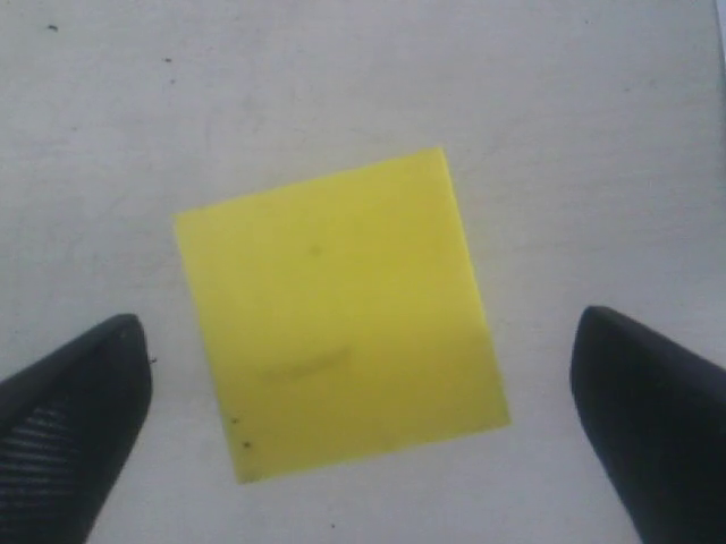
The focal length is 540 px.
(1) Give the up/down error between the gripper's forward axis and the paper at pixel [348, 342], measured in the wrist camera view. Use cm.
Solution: 1.2 cm up
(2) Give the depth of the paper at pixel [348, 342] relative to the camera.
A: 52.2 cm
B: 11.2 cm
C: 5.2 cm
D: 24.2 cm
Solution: B
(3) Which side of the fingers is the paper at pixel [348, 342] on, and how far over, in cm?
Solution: 0.1 cm left
